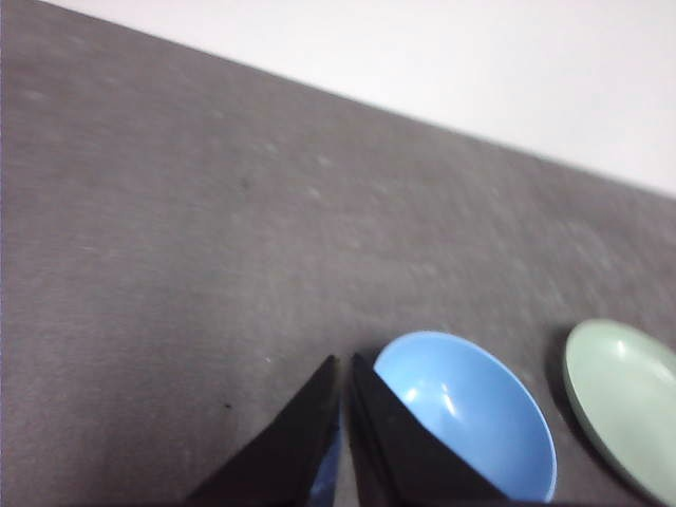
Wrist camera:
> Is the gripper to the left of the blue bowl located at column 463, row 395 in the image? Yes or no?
Yes.
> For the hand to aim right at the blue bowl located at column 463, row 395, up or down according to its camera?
Down.
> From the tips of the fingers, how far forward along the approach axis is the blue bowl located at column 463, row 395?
20.0 centimeters.
